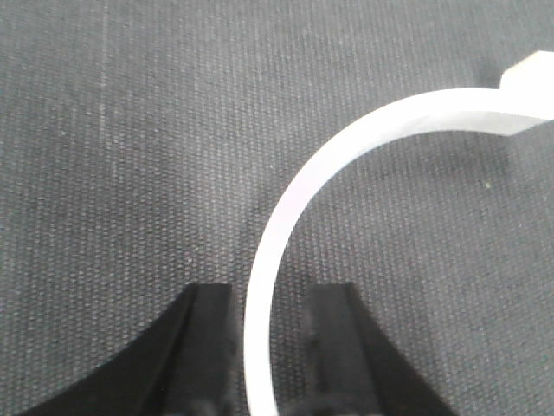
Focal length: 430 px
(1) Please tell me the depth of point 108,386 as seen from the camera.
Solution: 69 millimeters
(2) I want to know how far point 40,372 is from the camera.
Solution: 129 millimeters
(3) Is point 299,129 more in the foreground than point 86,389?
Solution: no
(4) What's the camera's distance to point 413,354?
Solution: 137 millimeters
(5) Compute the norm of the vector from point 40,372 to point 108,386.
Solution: 77 millimeters
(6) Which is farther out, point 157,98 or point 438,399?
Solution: point 157,98
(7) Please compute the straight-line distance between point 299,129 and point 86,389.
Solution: 110 millimeters
